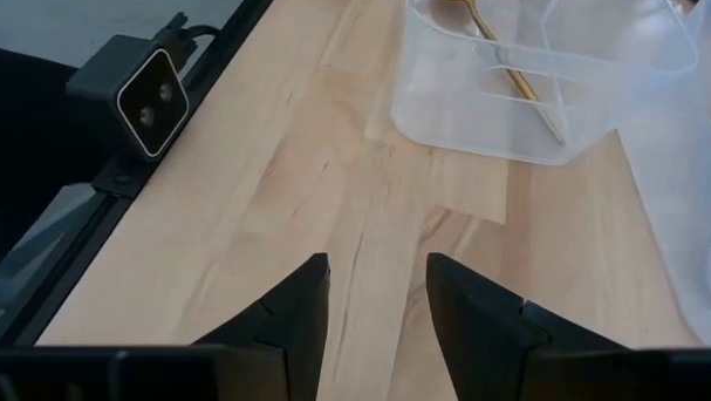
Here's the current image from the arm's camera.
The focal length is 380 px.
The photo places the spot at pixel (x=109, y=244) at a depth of 18.6 cm.
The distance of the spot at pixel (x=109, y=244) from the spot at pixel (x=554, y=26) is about 37.7 cm.
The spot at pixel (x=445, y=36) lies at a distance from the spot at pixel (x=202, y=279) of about 16.4 cm.
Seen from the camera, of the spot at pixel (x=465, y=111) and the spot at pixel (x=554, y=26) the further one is the spot at pixel (x=554, y=26).
